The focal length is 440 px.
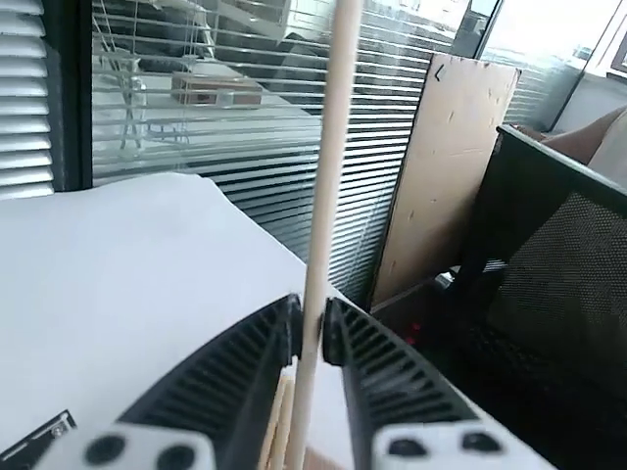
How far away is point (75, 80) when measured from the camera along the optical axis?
0.56 m

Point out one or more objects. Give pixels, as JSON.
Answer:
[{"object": "single wooden chopstick", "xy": [333, 147]}]

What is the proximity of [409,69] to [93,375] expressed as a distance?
0.94 meters

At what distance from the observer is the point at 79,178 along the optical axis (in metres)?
0.63

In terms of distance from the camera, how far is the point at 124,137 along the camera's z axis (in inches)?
26.74

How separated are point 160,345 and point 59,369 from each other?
0.09 metres

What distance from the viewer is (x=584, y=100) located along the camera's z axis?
6.618 feet

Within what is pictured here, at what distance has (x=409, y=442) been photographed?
77 mm

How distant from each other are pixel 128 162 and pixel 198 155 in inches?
4.90

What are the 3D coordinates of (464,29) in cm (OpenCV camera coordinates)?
(40.0, -50.7, 114.2)

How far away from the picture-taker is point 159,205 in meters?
0.65

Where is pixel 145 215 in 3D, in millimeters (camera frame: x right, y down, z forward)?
(-225, -17, 616)

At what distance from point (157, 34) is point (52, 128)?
0.644 ft

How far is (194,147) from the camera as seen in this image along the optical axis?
2.538 feet

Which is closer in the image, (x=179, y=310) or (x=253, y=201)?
(x=179, y=310)

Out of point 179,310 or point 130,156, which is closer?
point 179,310

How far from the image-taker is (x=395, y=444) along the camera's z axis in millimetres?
76

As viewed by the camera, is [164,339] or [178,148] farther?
[178,148]
